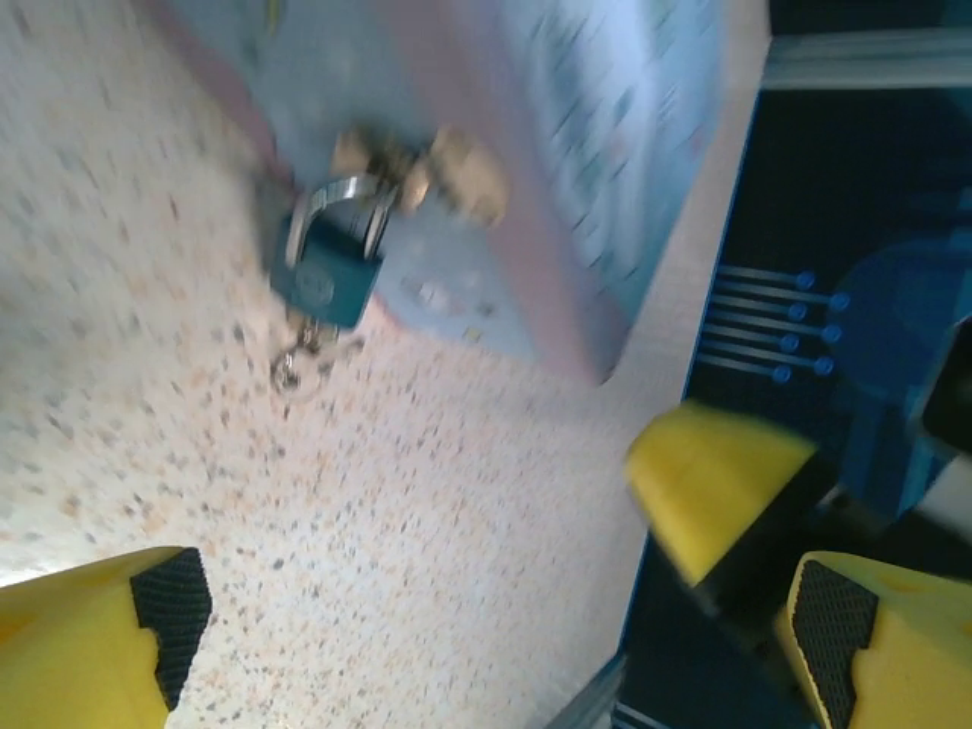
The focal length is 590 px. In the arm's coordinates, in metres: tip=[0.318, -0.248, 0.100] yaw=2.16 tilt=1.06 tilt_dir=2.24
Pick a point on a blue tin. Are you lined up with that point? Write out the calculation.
Blue tin: pixel (608, 152)
Where the gripper would land if it went straight down: (152, 435)
Error right in the image: about 0.075 m
Error up in the image: about 0.060 m
Image right, in the arm's axes = (cos(yaw), sin(yaw)) = (cos(2.16), sin(2.16)) = (-0.556, 0.831)
Image up, in the arm's axes = (-sin(yaw), cos(yaw)) = (-0.831, -0.556)
Move = error right * image right + error up * image up = 0.075 * (-0.556, 0.831) + 0.060 * (-0.831, -0.556) = (-0.092, 0.029) m
New position = tip + move = (0.318, -0.248) + (-0.092, 0.029) = (0.226, -0.219) m
Length of the move = sqrt((-0.092)^2 + 0.029^2) = 0.096 m
Lined up (within 0.02 m)? 0.096 >= 0.02, so no
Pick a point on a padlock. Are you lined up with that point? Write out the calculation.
Padlock: pixel (325, 283)
Where the gripper would land if it went straight down: (152, 435)
Error right in the image: about 0.036 m
Error up in the image: about 0.030 m
Image right, in the arm's axes = (cos(yaw), sin(yaw)) = (cos(2.16), sin(2.16)) = (-0.556, 0.831)
Image up, in the arm's axes = (-sin(yaw), cos(yaw)) = (-0.831, -0.556)
Move = error right * image right + error up * image up = 0.036 * (-0.556, 0.831) + 0.030 * (-0.831, -0.556) = (-0.045, 0.013) m
New position = tip + move = (0.318, -0.248) + (-0.045, 0.013) = (0.273, -0.235) m
Length of the move = sqrt((-0.045)^2 + 0.013^2) = 0.047 m
Lined up (within 0.02 m)? 0.047 >= 0.02, so no
